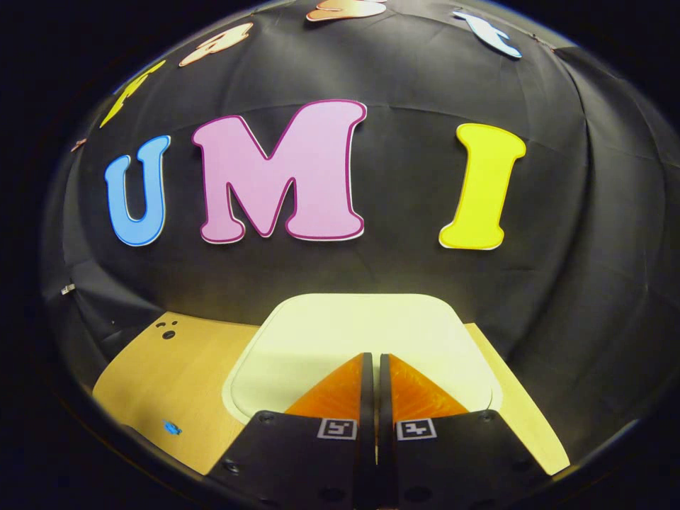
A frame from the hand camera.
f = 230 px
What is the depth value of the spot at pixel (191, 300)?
586 mm

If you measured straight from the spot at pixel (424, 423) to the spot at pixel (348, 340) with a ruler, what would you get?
127 mm

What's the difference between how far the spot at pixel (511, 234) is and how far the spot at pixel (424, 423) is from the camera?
339 mm

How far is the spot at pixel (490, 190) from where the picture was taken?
353 mm

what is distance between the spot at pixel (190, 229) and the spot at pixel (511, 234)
721 mm

